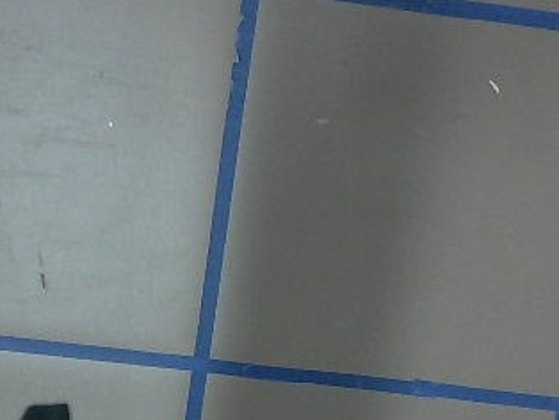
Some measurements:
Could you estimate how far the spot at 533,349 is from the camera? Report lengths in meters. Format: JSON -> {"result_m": 0.54}
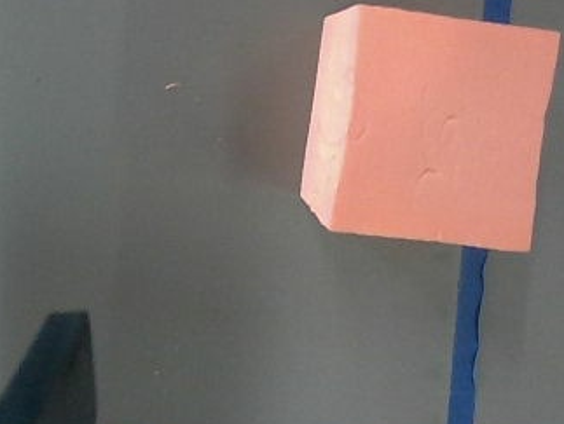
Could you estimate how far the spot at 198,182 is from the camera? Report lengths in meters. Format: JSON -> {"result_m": 0.28}
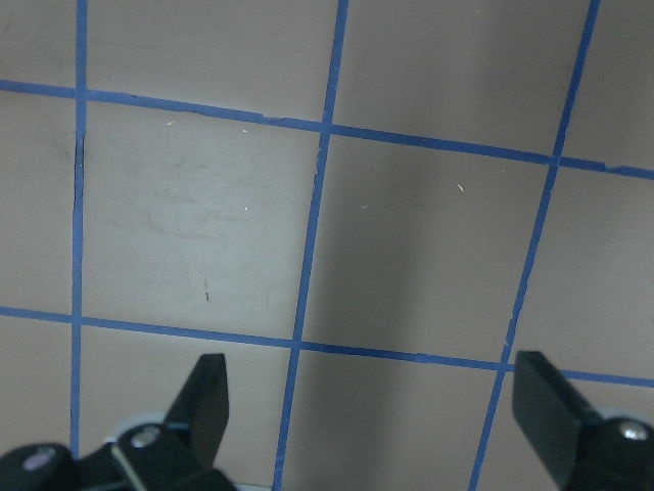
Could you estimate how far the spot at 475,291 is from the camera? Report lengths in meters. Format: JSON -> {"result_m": 0.53}
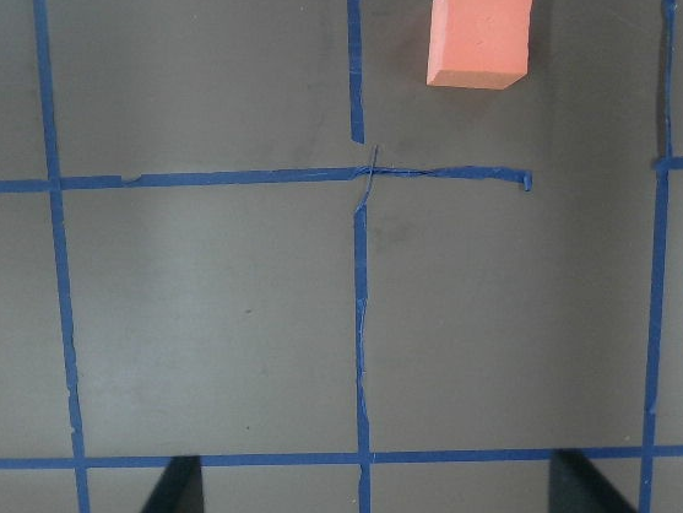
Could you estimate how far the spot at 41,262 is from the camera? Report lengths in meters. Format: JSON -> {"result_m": 0.46}
